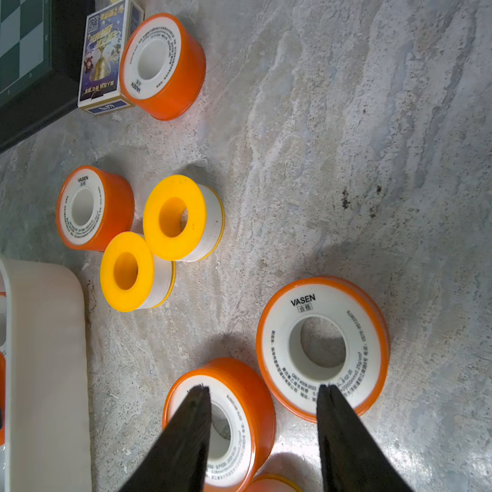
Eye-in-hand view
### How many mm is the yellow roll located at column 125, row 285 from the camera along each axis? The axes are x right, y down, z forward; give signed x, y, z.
-103, 31, 215

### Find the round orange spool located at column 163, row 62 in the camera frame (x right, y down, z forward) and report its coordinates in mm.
-75, -135, 221

